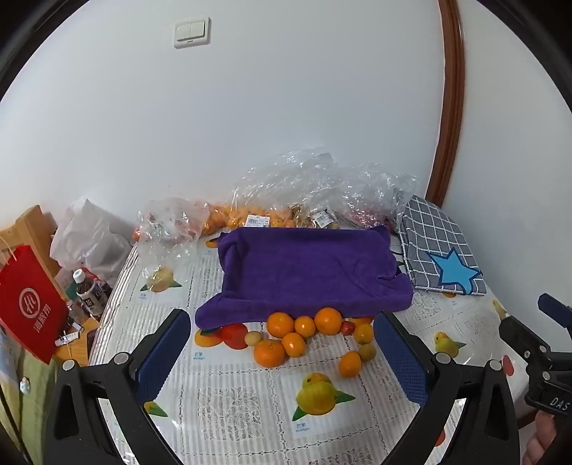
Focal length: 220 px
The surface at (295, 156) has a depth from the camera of 54.8 centimetres.
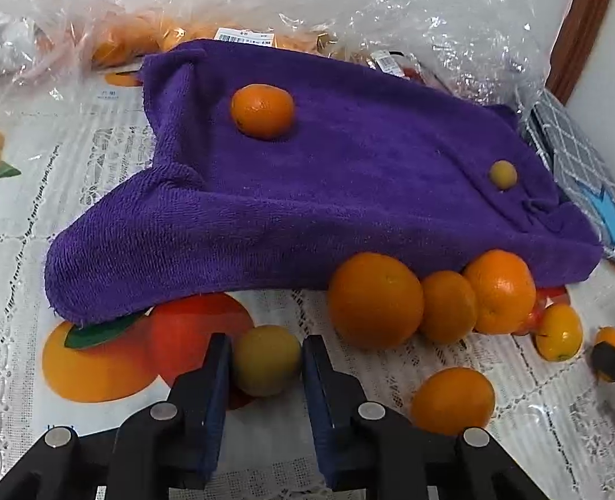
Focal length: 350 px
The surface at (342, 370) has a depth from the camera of 13.5 centimetres.
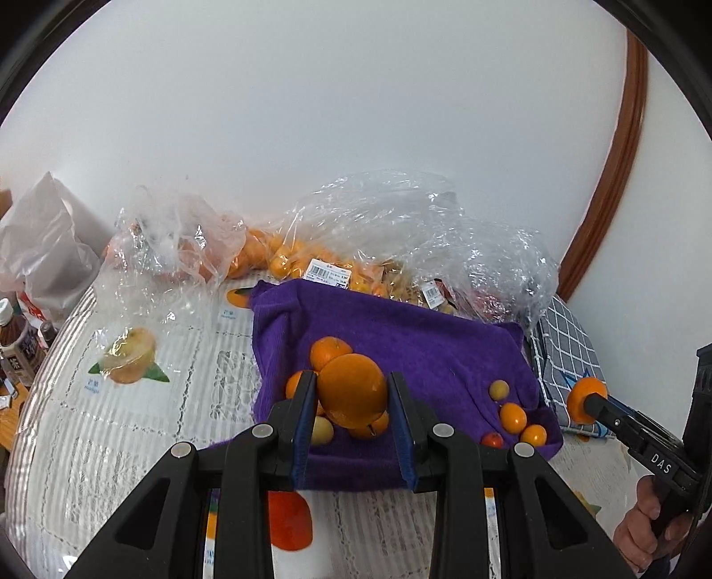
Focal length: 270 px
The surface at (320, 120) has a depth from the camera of 33.1 centimetres.
